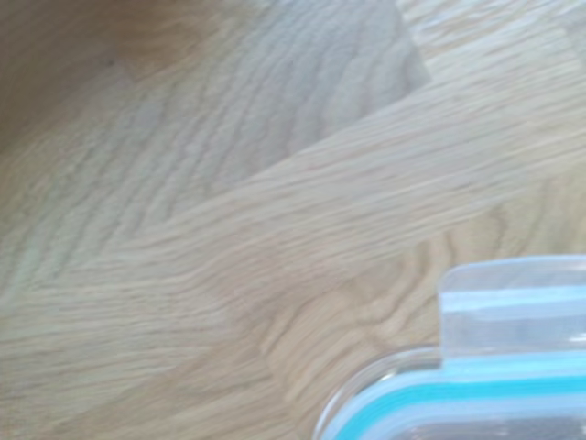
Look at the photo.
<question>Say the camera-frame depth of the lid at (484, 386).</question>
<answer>203 millimetres</answer>
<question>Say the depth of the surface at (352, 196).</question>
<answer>207 millimetres</answer>
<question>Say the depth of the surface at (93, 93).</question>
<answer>215 millimetres</answer>
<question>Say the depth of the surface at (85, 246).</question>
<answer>215 millimetres</answer>
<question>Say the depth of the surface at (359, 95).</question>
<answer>207 millimetres</answer>
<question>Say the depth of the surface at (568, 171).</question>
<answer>202 millimetres</answer>
